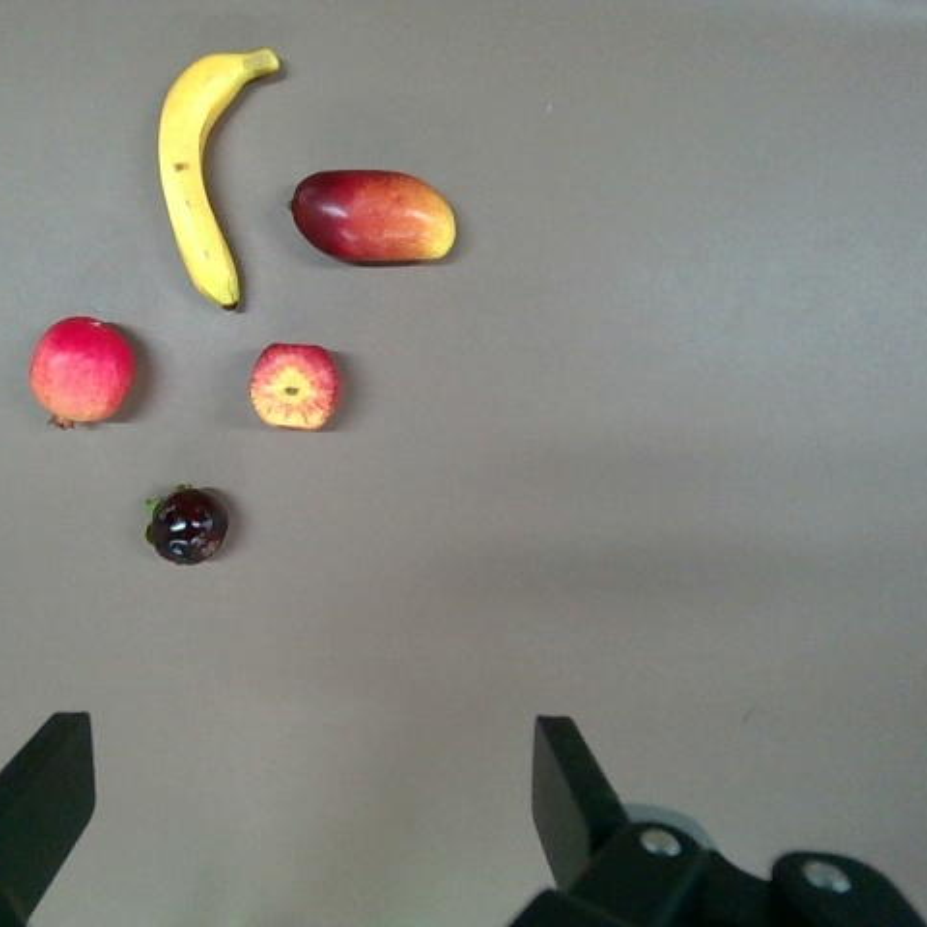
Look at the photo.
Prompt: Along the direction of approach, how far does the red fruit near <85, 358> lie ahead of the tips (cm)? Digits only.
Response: 38.8

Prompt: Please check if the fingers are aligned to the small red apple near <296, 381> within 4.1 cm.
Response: no

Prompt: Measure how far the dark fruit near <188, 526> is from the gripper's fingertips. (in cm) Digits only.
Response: 42.9

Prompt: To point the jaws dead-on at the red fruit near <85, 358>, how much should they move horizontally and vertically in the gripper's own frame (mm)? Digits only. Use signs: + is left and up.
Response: (189, 111)

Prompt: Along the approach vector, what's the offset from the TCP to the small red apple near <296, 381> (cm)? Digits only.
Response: 38.8

